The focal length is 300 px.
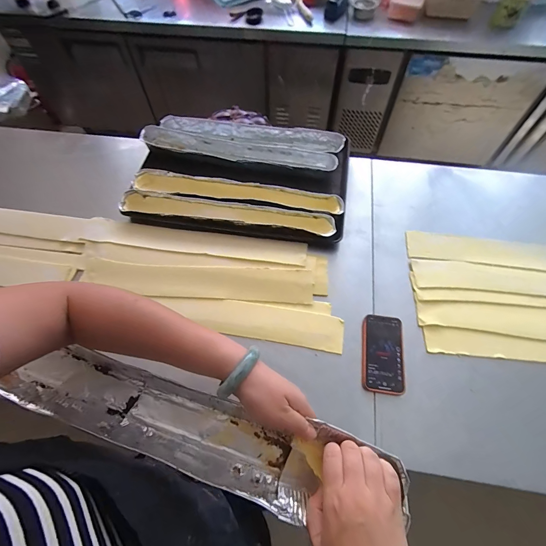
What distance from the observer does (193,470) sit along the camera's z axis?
0.33m

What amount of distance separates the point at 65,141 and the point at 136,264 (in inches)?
22.44

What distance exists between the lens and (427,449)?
1.760 feet

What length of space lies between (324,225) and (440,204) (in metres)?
0.35

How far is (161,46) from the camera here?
1.50 metres

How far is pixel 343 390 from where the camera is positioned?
60.4cm

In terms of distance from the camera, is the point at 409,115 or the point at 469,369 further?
the point at 409,115

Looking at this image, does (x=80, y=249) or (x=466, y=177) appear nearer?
(x=80, y=249)

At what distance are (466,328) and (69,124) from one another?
2540 mm

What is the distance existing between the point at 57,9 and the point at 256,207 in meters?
1.36

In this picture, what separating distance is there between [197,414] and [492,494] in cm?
250.5

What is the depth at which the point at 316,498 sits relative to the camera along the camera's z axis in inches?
12.85

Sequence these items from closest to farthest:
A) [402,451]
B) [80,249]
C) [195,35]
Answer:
[402,451] < [80,249] < [195,35]

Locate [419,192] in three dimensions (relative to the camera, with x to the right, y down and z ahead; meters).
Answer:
(0.420, -0.232, 0.850)

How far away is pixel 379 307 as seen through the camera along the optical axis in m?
0.68

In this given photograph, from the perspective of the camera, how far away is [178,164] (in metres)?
0.93

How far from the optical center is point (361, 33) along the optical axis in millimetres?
1497

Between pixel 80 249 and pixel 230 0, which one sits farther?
pixel 230 0

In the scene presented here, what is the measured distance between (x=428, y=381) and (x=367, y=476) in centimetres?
37.7

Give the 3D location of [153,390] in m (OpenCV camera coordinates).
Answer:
(-0.158, 0.155, 0.390)

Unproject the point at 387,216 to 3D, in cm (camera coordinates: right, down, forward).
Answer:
(32.0, -15.8, 82.6)

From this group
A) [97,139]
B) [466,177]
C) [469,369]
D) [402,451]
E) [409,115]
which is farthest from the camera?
[409,115]

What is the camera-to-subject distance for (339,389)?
60.6 centimetres
